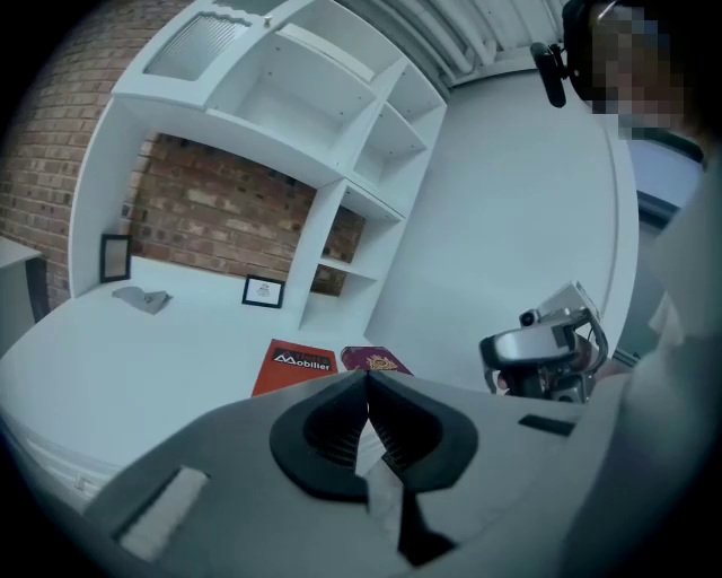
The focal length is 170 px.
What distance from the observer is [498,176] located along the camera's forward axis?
0.652 m

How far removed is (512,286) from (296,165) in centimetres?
93.0

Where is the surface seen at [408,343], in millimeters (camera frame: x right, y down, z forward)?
(251, 313, 925)

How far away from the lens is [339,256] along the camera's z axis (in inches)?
34.10

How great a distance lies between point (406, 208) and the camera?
2.028 feet

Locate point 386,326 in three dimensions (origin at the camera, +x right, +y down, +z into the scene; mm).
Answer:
(137, 241, 1055)

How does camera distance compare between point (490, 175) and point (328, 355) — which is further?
point (490, 175)

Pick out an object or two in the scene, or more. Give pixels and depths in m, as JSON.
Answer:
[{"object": "red-orange book", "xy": [296, 365], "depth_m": 0.343}, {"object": "dark red book", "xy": [378, 362], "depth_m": 0.460}]

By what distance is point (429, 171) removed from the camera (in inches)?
37.99

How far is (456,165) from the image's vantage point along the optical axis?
82.6cm

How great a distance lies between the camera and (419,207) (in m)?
0.996

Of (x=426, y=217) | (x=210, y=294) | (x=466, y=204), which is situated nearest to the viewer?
(x=210, y=294)

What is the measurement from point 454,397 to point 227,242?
0.793 meters

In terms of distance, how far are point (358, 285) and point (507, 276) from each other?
26.05 inches

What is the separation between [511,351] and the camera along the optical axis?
3.64 inches

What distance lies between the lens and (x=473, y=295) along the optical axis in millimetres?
718

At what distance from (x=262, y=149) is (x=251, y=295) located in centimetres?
49.5

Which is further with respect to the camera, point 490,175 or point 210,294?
point 490,175
